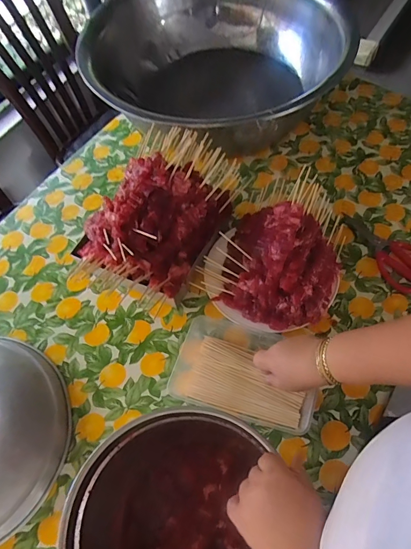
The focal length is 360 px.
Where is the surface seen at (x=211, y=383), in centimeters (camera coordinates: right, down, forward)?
(1.2, 18.8, 59.9)

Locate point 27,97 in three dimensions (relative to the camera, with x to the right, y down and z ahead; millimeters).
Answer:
(-573, -553, 1361)

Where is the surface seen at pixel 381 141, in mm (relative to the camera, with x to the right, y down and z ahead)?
(424, -307, 916)

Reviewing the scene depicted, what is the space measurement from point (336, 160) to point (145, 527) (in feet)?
2.762

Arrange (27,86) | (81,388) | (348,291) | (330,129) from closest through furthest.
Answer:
(81,388), (348,291), (330,129), (27,86)

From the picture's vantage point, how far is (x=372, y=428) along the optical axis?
21.37 inches

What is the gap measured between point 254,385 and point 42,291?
18.35 inches

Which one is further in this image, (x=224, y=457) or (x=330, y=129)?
(x=330, y=129)

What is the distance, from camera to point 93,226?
725 millimetres

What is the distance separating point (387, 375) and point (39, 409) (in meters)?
0.529

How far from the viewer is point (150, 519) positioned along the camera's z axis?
458 millimetres

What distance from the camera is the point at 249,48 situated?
110.3cm

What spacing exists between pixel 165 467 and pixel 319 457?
0.241m

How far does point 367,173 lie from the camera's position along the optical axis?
85.8cm

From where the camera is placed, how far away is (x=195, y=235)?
0.698 meters

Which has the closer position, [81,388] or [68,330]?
[81,388]

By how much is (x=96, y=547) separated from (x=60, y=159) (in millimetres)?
1328

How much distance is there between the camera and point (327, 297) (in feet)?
2.141

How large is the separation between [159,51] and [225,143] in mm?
492

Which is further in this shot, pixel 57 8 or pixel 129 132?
pixel 57 8

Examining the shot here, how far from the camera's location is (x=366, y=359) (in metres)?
0.407

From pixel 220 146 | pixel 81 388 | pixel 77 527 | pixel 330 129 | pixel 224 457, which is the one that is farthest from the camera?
pixel 330 129

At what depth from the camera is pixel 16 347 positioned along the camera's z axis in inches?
25.98
